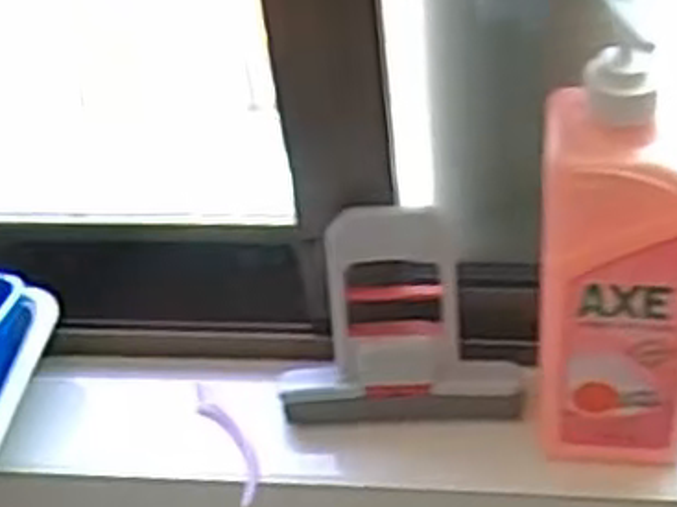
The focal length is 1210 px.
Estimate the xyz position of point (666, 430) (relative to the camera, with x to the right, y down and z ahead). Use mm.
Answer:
(180, 97, 655)

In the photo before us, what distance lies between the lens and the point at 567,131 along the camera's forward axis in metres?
0.55

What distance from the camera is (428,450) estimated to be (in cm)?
71.7

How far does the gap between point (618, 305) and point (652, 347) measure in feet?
0.11

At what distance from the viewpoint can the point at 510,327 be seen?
722 millimetres

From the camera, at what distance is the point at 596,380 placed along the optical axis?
2.112 feet

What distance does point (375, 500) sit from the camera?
0.88 m

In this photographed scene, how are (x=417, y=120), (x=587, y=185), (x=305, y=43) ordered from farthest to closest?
(x=417, y=120), (x=305, y=43), (x=587, y=185)

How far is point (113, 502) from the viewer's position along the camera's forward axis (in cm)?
83.9

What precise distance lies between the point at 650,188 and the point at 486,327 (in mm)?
201

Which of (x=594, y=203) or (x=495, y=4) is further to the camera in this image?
(x=495, y=4)

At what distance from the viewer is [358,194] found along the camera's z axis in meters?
0.68

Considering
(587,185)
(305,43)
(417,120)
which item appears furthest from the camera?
(417,120)

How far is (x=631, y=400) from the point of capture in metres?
0.64

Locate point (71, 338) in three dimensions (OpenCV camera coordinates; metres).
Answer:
(-0.162, 0.051, 0.735)

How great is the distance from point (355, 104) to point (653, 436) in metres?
0.24

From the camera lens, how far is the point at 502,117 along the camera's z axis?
2.238 ft

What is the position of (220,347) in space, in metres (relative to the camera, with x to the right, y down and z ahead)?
(-0.074, 0.059, 0.758)

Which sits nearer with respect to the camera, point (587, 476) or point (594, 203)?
point (594, 203)

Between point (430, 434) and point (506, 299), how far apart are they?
0.09 meters

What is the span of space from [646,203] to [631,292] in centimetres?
5.6

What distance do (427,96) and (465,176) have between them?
5.6cm

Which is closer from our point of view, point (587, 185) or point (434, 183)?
point (587, 185)
